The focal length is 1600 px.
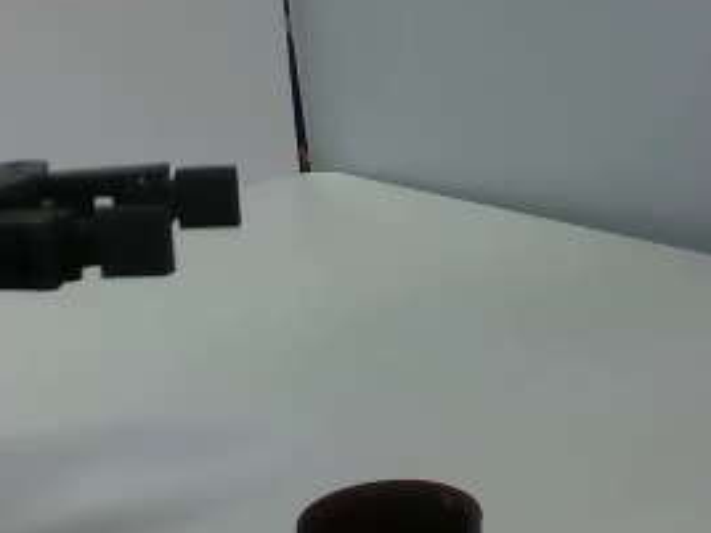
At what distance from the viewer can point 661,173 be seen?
776mm

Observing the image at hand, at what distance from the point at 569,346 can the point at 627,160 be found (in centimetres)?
17.3

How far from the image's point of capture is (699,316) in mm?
674

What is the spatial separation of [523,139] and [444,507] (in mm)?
430

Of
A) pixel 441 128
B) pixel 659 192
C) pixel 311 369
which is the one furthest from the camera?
pixel 441 128

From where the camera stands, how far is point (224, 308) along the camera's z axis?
74.5 centimetres

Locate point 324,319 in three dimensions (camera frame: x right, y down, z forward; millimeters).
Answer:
(-14, 24, 717)

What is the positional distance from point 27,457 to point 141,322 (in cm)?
16.0

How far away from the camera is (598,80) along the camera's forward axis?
0.795m

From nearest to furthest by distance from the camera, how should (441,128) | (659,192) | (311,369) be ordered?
(311,369), (659,192), (441,128)

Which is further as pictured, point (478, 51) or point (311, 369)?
point (478, 51)

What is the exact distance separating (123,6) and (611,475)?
0.508 m

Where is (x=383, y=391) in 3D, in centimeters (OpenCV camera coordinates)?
(1.1, 4.8, 61.8)

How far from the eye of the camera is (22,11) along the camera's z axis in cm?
89.3

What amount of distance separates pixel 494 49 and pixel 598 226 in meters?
0.111

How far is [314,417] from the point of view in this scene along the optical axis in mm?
599

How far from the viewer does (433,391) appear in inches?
24.15

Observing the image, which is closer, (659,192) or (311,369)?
(311,369)

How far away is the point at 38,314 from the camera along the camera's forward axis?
2.519 ft

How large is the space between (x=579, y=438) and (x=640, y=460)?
0.028m

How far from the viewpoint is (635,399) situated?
589mm

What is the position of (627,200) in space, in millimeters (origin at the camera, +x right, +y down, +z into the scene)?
(135, -33, 802)
